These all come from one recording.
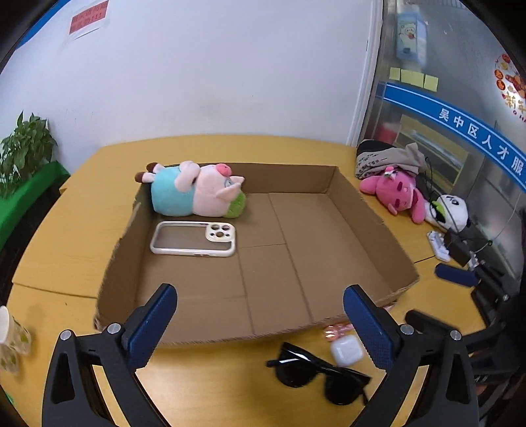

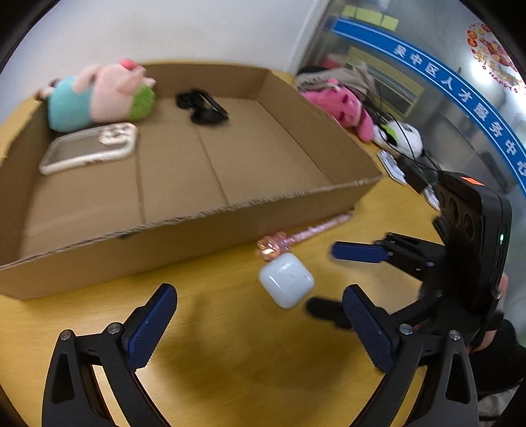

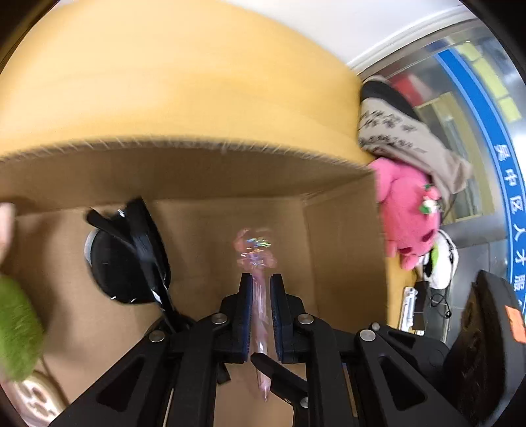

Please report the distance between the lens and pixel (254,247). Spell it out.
sixteen centimetres

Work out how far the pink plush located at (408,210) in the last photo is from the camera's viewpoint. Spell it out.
twenty-five centimetres

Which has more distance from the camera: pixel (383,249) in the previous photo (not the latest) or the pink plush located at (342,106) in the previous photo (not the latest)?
the pink plush located at (342,106) in the previous photo (not the latest)

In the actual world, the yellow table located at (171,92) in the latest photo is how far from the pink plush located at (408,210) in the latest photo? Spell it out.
thirty-four centimetres

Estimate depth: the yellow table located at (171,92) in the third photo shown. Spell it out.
fifteen centimetres

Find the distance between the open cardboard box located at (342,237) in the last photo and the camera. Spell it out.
sixteen centimetres

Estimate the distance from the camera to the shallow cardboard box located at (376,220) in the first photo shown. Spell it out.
thirty-four centimetres

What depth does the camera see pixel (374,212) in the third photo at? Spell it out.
fourteen centimetres

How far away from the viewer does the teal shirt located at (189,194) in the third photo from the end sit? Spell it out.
thirty-three centimetres

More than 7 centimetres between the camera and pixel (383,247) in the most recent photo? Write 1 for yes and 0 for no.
1

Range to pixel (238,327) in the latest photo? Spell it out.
eight centimetres

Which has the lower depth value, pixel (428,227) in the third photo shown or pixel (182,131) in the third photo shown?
pixel (182,131) in the third photo shown

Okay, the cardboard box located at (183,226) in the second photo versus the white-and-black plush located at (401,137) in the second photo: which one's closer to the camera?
the cardboard box

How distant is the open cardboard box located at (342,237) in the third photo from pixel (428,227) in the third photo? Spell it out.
twenty centimetres

